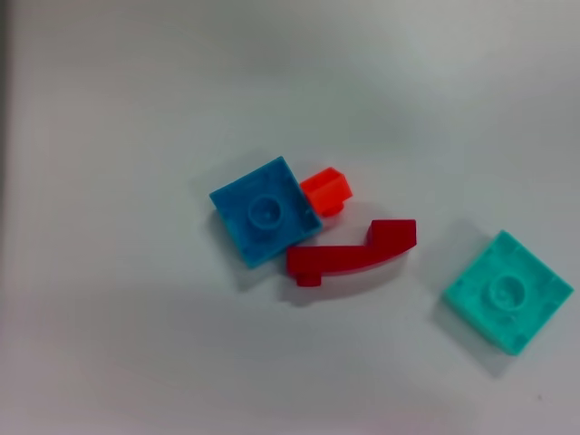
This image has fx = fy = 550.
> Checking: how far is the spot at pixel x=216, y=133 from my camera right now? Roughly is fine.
22 centimeters.
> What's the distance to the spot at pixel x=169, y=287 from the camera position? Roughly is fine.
21 centimeters.
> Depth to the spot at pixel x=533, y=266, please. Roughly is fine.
20 centimeters.
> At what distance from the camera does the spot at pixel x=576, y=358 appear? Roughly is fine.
20 centimeters.
